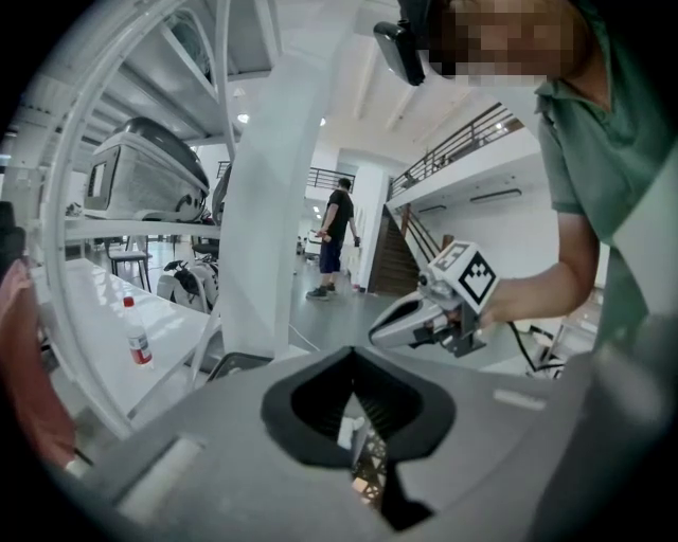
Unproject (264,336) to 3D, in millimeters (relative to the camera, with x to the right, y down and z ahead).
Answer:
(-298, 239, 524)

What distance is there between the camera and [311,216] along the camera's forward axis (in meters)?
6.158

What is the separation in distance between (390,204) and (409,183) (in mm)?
1129

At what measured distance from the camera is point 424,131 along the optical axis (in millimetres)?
4766

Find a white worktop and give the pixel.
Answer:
(95, 306)

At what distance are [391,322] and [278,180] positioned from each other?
19.79 inches

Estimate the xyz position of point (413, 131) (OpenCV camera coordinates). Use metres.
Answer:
(2.743, -5.651, 4.966)

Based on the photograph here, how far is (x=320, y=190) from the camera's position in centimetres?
554.8

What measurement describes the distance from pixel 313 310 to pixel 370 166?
22.471 ft

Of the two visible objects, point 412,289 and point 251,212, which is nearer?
point 251,212

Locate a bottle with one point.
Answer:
(136, 342)

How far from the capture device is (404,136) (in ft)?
17.661

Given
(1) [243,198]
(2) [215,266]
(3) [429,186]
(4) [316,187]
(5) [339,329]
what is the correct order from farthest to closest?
1. (4) [316,187]
2. (3) [429,186]
3. (5) [339,329]
4. (2) [215,266]
5. (1) [243,198]

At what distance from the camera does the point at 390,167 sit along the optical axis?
19.933 ft

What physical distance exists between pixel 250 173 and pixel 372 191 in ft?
9.067

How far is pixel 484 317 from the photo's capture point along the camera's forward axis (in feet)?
0.592

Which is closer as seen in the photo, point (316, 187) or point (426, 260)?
point (426, 260)

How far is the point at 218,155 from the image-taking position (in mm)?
4265

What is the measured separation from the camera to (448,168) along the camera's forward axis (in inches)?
109.51

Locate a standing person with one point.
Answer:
[337,237]
